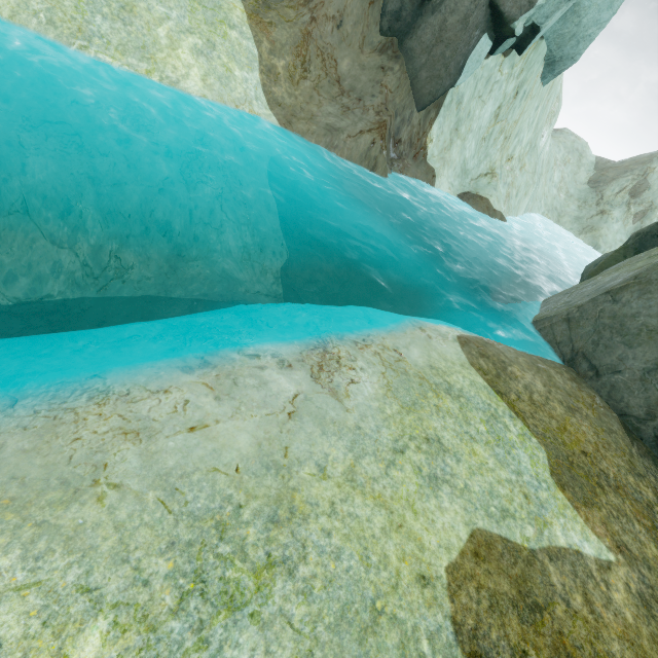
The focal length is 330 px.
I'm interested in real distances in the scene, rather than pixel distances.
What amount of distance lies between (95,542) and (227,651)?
1.59 m

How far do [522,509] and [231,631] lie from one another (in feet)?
16.5

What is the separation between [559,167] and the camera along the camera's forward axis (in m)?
35.7

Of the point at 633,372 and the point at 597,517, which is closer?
the point at 597,517

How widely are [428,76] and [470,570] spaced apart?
2155 centimetres

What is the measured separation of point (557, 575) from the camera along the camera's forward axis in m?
5.14

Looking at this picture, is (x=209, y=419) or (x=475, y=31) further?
(x=475, y=31)

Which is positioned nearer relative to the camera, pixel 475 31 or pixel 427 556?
pixel 427 556

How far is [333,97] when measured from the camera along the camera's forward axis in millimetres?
17047

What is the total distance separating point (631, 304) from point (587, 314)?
3.66 feet

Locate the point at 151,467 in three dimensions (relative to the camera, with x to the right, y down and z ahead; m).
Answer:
(-2.02, 1.58, 3.75)

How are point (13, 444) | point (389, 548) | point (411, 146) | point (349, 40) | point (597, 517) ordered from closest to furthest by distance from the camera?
point (13, 444) → point (389, 548) → point (597, 517) → point (349, 40) → point (411, 146)

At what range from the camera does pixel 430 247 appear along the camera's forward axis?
20672 millimetres

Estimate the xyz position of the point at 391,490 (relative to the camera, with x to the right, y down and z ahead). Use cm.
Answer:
(92, 239, 486)

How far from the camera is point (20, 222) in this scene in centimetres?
1061

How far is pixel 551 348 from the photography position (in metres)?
11.8

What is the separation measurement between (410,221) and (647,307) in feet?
41.3

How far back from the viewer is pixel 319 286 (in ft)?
56.1

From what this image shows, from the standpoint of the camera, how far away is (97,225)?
11.6 meters

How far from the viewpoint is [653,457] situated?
29.7 feet

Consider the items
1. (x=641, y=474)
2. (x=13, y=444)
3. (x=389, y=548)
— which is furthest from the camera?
(x=641, y=474)

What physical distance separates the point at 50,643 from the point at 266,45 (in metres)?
20.6

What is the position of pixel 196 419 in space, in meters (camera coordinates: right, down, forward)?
(-1.76, 1.21, 4.39)
